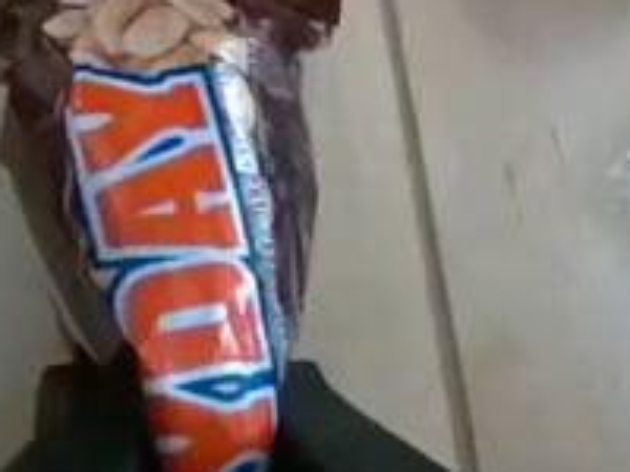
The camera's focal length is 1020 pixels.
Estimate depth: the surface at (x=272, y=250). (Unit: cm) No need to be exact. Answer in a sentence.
From where the picture was taken, the surface at (x=272, y=250) is about 9 cm away.
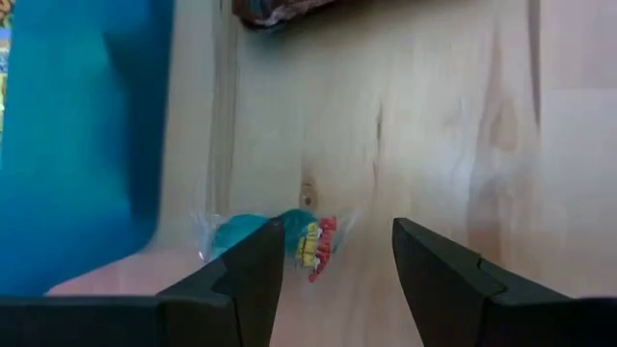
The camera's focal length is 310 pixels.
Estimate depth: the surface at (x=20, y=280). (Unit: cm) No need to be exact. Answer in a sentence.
From where the picture was taken, the surface at (x=20, y=280) is about 9 cm away.
